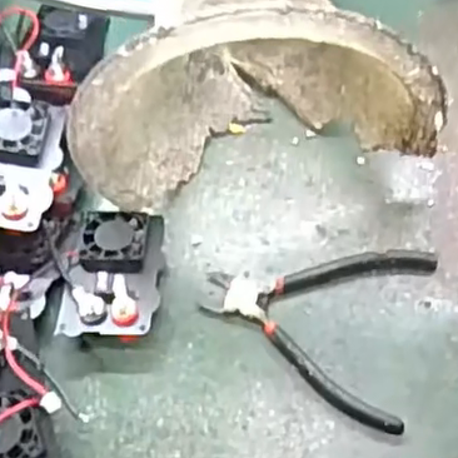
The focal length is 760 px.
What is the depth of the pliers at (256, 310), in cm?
47.0
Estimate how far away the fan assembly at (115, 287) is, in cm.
47.4
